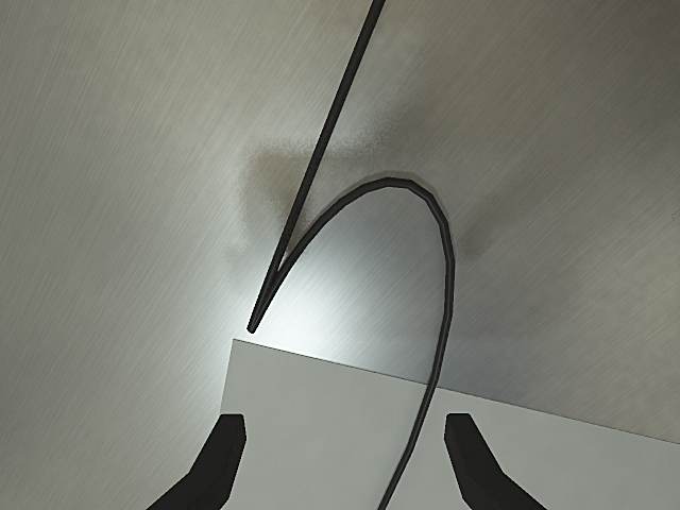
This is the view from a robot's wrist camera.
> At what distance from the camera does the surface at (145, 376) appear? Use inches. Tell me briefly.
The depth of the surface at (145, 376) is 6.1 inches.
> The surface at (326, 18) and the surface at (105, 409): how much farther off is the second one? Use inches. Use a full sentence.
Along the optical axis, the surface at (105, 409) lies beyond the surface at (326, 18) by 2.2 inches.
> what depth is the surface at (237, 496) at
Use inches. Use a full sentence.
From where the picture was taken, the surface at (237, 496) is about 7.0 inches away.
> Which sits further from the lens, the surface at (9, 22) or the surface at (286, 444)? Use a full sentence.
Between the surface at (9, 22) and the surface at (286, 444), the one that lies farther from the camera is the surface at (286, 444).
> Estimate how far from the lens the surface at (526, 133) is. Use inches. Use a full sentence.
The range from the camera to the surface at (526, 133) is 4.5 inches.
